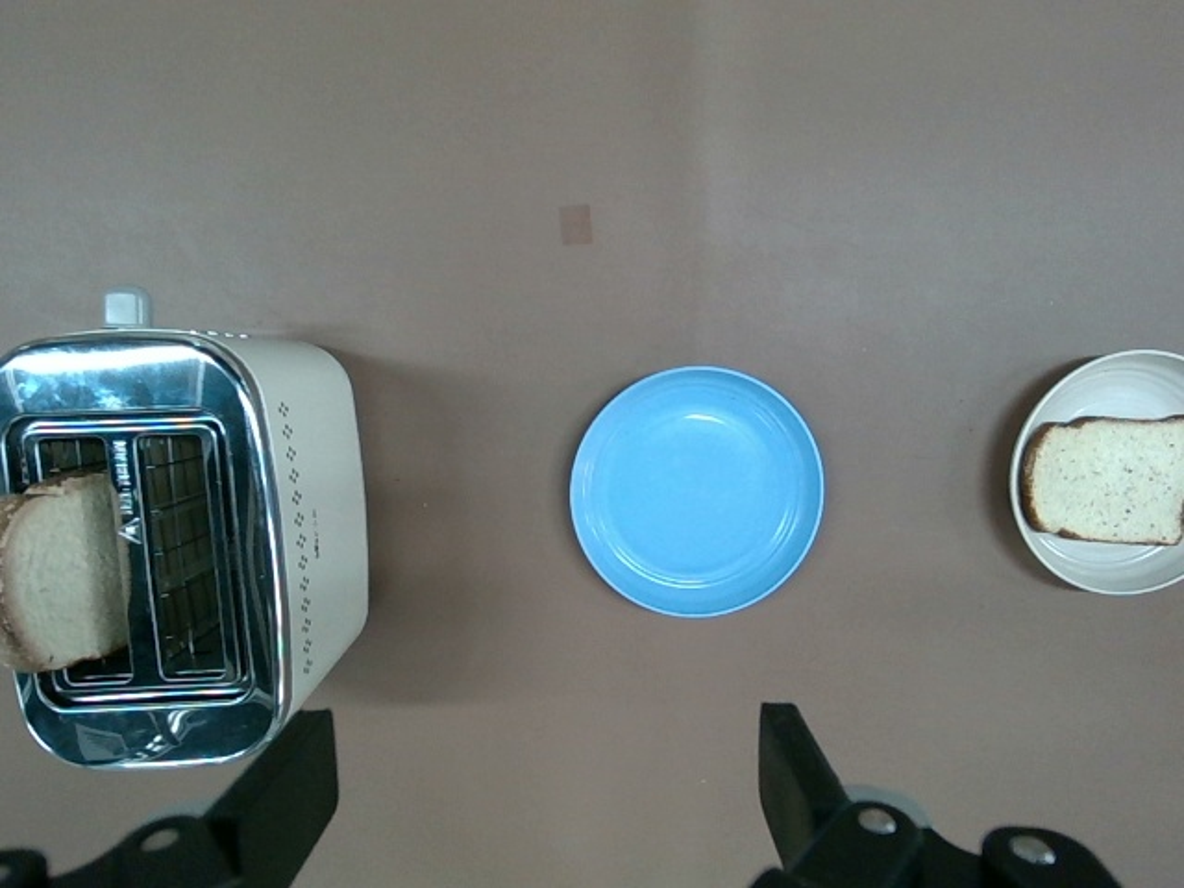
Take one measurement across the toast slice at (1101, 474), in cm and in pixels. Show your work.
Actual span ≈ 9.9 cm
Edge pixels: (1101, 419), (1101, 541)
Span in pixels = 541 - 419 = 122 px
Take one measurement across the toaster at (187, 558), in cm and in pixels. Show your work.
Actual span ≈ 24.7 cm
Edge pixels: (169, 330), (203, 761)
Span in pixels = √((203 - 169)² + (761 - 330)²) = 432 px
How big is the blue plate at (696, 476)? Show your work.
Actual span ≈ 19.8 cm
Edge pixels: (570, 492), (822, 492)
Span in pixels = 822 - 570 = 252 px
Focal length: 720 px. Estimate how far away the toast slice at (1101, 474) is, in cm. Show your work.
Distance from the camera = focal length · actual span / span in pixels = 720 · 9.9 / 122 = 58.4 cm
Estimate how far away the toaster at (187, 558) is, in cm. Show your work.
Distance from the camera = focal length · actual span / span in pixels = 720 · 24.7 / 432 = 41.2 cm
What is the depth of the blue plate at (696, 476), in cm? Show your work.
Distance from the camera = focal length · actual span / span in pixels = 720 · 19.8 / 252 = 56.6 cm
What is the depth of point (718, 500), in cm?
57.4
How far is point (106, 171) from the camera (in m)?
0.54
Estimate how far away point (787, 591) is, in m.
0.59
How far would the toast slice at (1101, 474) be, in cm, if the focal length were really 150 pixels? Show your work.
Distance from the camera = focal length · actual span / span in pixels = 150 · 9.9 / 122 = 12.2 cm
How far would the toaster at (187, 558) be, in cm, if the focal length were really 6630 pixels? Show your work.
Distance from the camera = focal length · actual span / span in pixels = 6630 · 24.7 / 432 = 379.1 cm
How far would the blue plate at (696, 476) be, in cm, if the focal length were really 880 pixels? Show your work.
Distance from the camera = focal length · actual span / span in pixels = 880 · 19.8 / 252 = 69.1 cm
